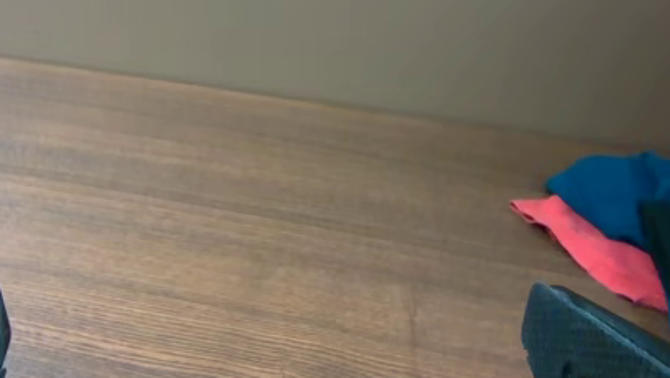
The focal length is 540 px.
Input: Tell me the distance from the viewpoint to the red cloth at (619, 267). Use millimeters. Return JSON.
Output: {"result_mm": 395}
